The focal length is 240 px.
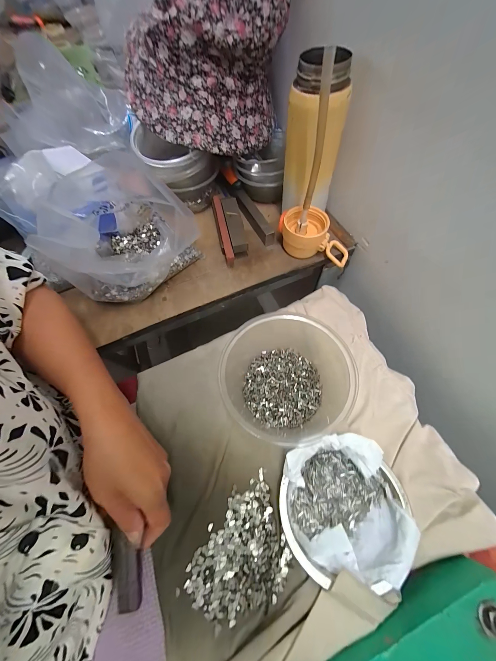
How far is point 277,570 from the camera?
8.99 inches

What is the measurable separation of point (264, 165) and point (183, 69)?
146 mm

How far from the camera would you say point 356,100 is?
0.28m

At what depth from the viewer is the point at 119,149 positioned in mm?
351

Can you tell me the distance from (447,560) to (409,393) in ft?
0.53

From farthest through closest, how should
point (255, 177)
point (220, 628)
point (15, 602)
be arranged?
point (255, 177) → point (220, 628) → point (15, 602)

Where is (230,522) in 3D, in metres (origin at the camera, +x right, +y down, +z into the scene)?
(-0.018, 0.199, 0.249)

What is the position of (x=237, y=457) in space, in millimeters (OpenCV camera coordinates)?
(-12, 145, 275)

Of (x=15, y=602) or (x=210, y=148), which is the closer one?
(x=15, y=602)

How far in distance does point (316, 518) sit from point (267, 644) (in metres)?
0.10

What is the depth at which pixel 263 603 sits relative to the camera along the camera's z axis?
8.63 inches

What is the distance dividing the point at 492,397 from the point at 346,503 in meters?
0.23

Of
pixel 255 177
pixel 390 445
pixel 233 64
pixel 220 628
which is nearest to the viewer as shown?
pixel 220 628

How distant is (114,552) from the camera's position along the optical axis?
22.7 cm

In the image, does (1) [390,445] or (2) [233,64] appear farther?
(2) [233,64]

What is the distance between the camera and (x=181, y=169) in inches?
13.79

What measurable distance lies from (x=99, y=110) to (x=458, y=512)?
2.251 feet

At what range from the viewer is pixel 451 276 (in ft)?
0.88

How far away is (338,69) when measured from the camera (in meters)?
0.23

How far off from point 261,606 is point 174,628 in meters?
0.08

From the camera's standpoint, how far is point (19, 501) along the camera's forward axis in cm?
16.7

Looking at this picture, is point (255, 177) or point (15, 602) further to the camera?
point (255, 177)

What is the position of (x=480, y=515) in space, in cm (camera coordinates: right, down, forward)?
(22.5, 17.9, 23.1)
